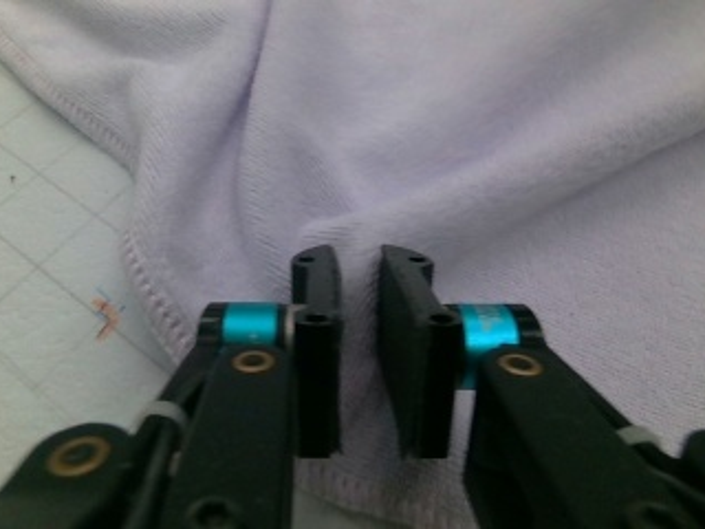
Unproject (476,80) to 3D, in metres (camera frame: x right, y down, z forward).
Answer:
(0.039, -0.058, 0.153)

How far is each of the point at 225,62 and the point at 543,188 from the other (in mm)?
95

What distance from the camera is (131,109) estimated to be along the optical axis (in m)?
0.127

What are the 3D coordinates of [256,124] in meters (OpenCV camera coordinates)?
(-0.026, -0.037, 0.126)

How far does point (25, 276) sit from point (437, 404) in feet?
0.342

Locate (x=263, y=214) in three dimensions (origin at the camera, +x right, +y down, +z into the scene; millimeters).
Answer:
(-21, -11, 109)

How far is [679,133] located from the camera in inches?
5.73

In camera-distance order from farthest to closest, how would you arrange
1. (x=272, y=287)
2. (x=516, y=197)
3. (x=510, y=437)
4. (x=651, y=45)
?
(x=651, y=45)
(x=516, y=197)
(x=272, y=287)
(x=510, y=437)

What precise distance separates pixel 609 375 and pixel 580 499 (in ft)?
0.202

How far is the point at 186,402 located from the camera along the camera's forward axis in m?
0.065

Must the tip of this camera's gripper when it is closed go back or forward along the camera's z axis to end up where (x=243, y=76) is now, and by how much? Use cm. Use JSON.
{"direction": "forward", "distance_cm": 2.4}

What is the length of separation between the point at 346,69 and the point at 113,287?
97 mm

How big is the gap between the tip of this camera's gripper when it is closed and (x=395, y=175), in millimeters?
36

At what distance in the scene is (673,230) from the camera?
0.128 meters

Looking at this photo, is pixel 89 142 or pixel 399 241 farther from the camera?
pixel 89 142

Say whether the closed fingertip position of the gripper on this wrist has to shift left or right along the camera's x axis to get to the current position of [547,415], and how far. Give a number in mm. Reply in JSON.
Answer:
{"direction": "right", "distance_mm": 24}

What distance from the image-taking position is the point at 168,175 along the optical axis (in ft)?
0.354

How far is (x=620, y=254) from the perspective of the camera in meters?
0.121

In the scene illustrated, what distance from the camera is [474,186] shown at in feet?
0.395

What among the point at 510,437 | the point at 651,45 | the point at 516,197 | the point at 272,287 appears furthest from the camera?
the point at 651,45

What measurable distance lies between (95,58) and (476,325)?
0.460 feet

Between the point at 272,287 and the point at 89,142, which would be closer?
the point at 272,287

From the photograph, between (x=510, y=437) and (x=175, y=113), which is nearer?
(x=510, y=437)

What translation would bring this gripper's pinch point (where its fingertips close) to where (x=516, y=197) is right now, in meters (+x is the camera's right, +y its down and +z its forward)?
(0.040, -0.024, 0.007)

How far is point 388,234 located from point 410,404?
0.140ft

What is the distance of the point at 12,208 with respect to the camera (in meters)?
0.122

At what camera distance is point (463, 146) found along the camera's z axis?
0.138 metres
